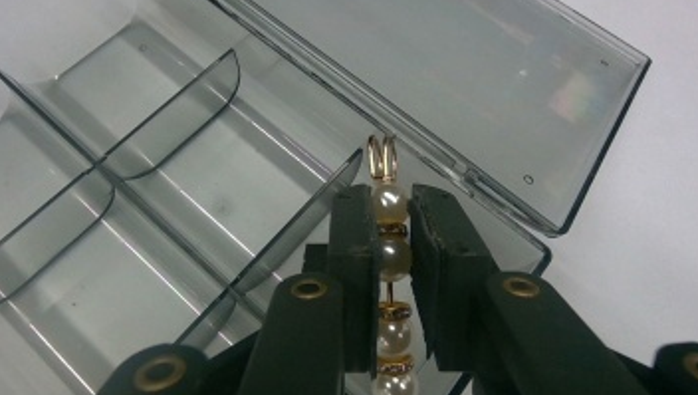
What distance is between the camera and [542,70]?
18.3cm

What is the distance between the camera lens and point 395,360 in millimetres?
93

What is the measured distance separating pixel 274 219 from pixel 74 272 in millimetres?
69

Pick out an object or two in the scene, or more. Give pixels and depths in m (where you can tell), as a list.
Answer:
- hinged lid (429, 68): 0.181 m
- smoky clear plastic divided box (121, 205)

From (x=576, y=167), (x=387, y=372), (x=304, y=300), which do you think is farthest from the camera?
(x=576, y=167)

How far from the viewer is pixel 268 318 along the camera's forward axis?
6.2 centimetres

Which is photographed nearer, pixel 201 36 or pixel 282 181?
pixel 282 181

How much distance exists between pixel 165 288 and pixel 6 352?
0.166 ft

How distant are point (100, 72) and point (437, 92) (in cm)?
13.7

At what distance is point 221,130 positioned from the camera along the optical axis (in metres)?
0.166

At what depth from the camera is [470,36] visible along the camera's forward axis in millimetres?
188

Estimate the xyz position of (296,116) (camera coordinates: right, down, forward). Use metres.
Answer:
(-0.020, -0.032, 0.168)

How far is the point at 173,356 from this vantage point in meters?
0.059

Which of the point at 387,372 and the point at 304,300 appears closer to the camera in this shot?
the point at 304,300

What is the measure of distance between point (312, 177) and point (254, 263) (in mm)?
38

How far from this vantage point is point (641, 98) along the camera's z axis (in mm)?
181

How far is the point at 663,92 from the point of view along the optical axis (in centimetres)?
18.2

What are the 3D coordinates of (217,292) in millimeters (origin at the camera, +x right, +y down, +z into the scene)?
(-44, 32, 143)
